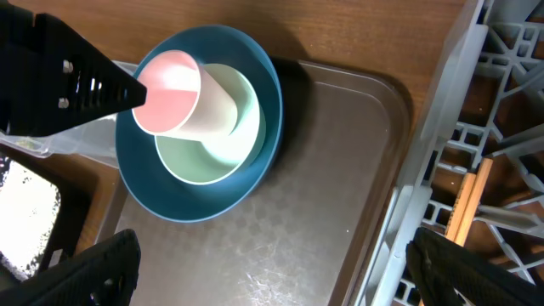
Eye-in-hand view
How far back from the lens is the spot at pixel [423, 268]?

about 87 mm

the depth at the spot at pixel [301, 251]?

about 265 mm

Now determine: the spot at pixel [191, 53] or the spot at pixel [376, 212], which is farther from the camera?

the spot at pixel [191, 53]

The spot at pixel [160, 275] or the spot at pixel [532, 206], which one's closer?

the spot at pixel [532, 206]

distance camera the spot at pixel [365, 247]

about 235 mm

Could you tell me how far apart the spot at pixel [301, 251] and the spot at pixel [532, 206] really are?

about 182 mm

